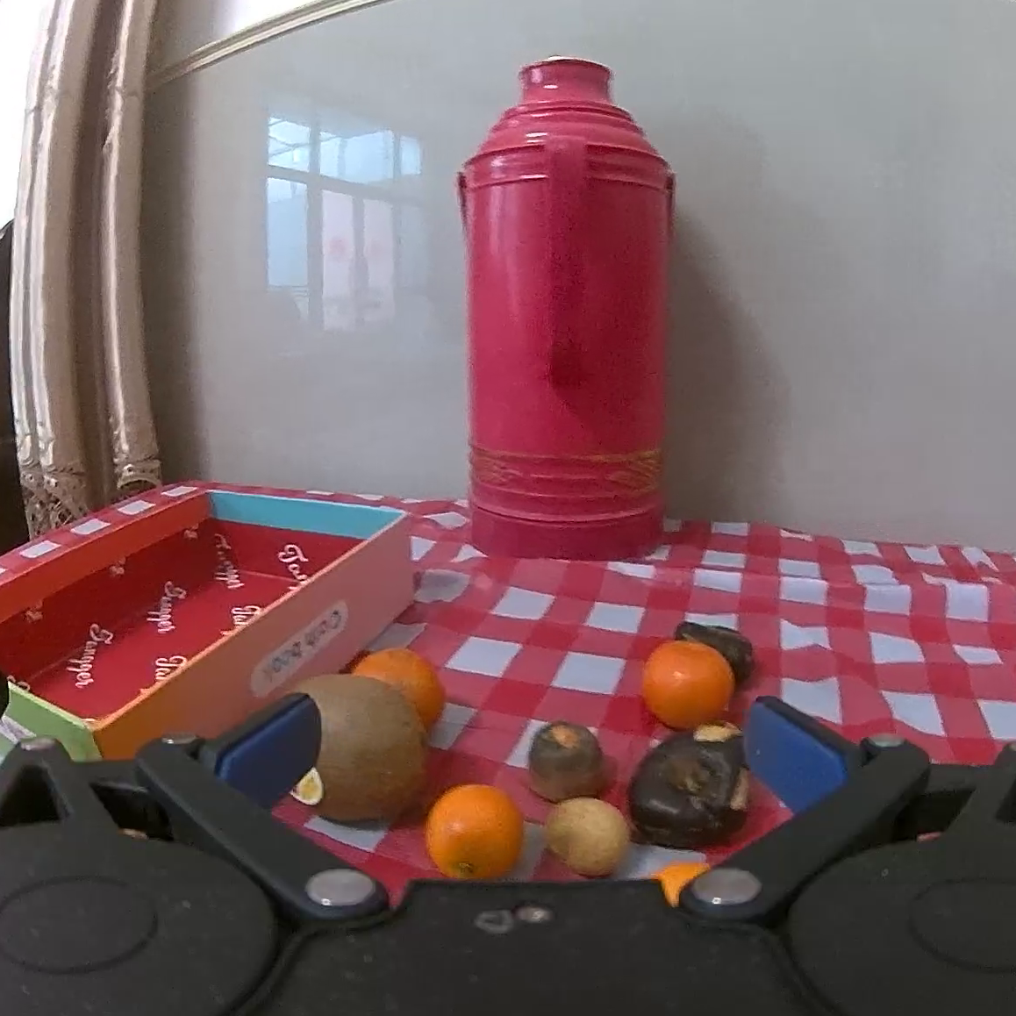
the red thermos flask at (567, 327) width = 140mm
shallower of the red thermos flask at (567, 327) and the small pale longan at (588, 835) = the small pale longan
